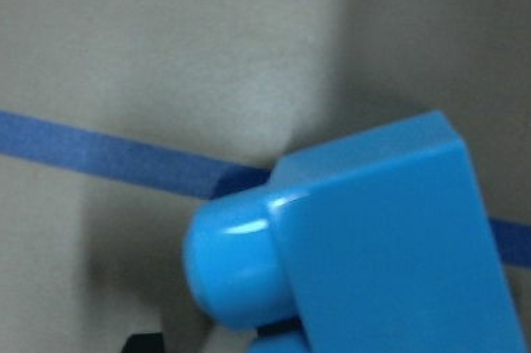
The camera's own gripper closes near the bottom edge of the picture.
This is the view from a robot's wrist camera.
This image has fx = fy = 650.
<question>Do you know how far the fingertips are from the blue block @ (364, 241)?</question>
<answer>0.063 meters.</answer>
